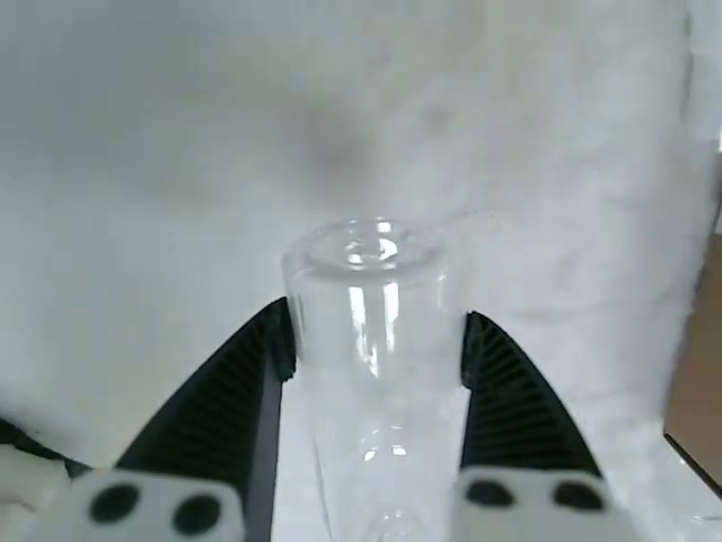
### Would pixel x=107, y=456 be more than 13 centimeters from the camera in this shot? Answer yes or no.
yes

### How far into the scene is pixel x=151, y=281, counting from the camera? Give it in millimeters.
approximately 153 millimeters

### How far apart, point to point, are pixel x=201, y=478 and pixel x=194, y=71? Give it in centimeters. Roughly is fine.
approximately 10 centimeters

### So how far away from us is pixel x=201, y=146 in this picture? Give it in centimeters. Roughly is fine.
approximately 14 centimeters

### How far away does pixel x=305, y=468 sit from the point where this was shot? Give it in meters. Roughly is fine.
approximately 0.18 meters

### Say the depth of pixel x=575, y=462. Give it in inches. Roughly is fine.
approximately 3 inches

